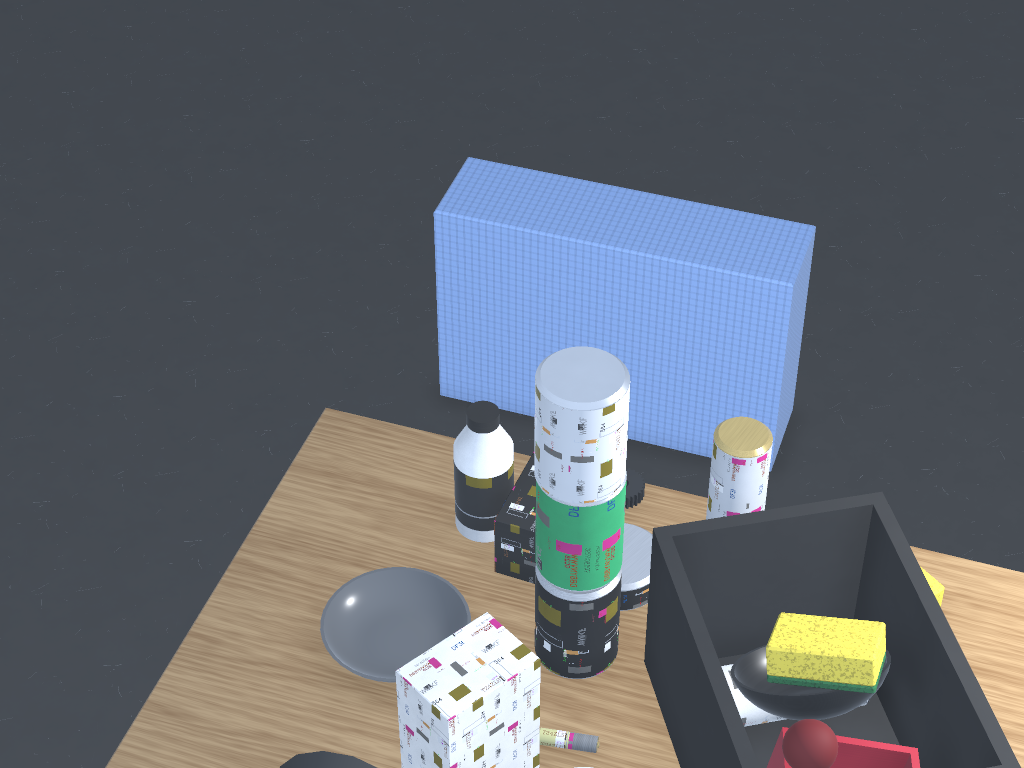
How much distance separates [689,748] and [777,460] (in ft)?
5.634

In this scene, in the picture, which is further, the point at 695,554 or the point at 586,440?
the point at 695,554

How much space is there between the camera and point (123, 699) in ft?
9.536

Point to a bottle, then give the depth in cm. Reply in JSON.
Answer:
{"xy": [482, 471], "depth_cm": 177.8}

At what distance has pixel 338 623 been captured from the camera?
1747 millimetres

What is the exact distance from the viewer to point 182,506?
10.516 feet

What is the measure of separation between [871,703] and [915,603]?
158mm

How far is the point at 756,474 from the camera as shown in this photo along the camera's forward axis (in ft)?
5.759

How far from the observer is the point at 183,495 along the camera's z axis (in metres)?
3.224

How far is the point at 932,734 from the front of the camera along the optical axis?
157.6cm

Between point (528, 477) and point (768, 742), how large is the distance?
0.330 m

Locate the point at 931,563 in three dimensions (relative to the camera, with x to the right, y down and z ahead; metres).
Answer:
(0.390, 0.167, 1.819)

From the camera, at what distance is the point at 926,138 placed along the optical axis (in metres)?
3.983

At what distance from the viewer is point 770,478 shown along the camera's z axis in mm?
3251

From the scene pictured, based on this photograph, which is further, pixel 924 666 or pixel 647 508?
pixel 647 508

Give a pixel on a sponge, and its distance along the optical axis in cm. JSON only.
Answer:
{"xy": [826, 652], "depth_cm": 152.6}

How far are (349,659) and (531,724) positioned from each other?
224 mm

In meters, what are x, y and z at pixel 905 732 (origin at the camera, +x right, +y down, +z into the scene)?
(0.330, 0.292, 1.640)
